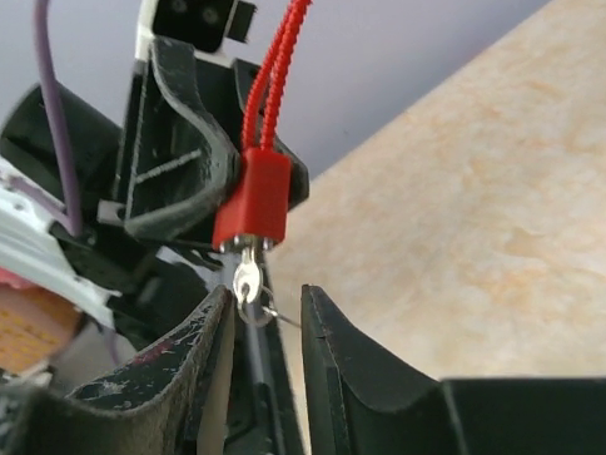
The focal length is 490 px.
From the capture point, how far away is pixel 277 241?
0.538 ft

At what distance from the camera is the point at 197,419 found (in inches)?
3.09

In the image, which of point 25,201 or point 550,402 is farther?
point 25,201

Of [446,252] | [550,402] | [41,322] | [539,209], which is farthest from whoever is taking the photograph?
[41,322]

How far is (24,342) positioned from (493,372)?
760 millimetres

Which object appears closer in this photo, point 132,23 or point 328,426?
point 328,426

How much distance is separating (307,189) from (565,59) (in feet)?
1.63

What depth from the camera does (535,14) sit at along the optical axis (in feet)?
2.13

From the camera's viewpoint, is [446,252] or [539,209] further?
[446,252]

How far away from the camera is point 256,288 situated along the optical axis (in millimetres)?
163

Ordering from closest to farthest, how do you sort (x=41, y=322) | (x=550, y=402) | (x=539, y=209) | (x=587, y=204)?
(x=550, y=402) < (x=587, y=204) < (x=539, y=209) < (x=41, y=322)

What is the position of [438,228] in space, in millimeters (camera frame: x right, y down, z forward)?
(133, 1, 489)

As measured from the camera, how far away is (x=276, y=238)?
0.535 ft

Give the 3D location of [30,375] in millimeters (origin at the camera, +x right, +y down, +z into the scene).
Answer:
(-453, 246, 792)

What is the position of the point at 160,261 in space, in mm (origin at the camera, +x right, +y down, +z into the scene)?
(-135, 32, 460)

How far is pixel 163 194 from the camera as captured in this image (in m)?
0.22

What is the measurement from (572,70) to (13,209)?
56.0cm

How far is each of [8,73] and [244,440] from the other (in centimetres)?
55.6

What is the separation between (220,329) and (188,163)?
0.10 m

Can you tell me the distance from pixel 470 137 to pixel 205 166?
0.44 meters

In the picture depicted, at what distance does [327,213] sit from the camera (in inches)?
25.01

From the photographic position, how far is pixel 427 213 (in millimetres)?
514

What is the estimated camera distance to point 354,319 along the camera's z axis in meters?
0.48
